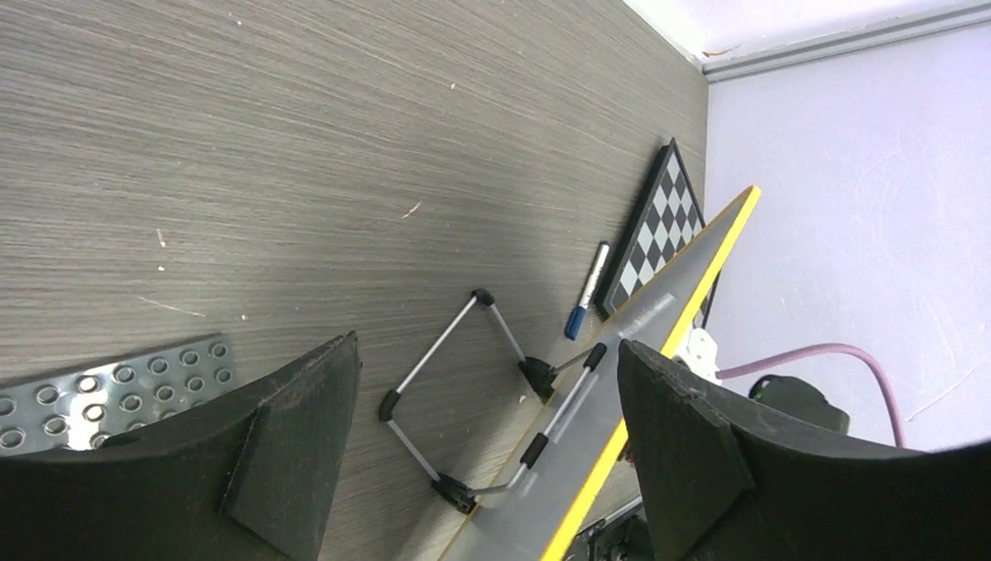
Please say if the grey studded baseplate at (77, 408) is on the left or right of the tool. Left
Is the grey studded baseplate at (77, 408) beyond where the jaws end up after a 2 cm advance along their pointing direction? Yes
